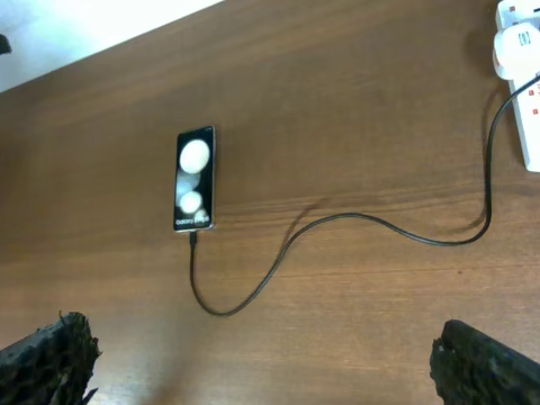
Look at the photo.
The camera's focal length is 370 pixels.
Say which is nearer to the lens: the spot at pixel <92, 68> or the spot at pixel <357, 351>.
Answer:
The spot at pixel <357, 351>
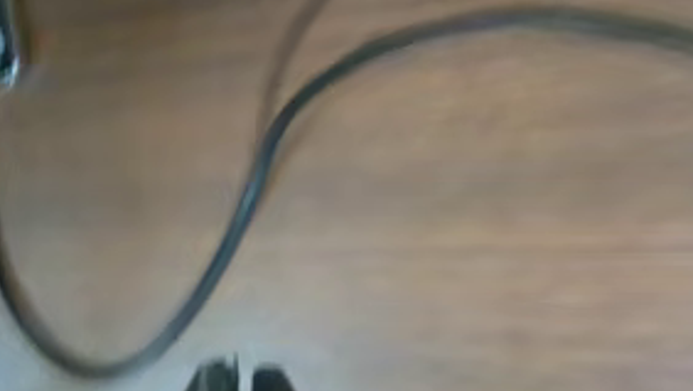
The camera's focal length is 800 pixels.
Say which is nearer to the lens: the spot at pixel <411, 3> or the spot at pixel <57, 45>.
Answer:
The spot at pixel <411, 3>
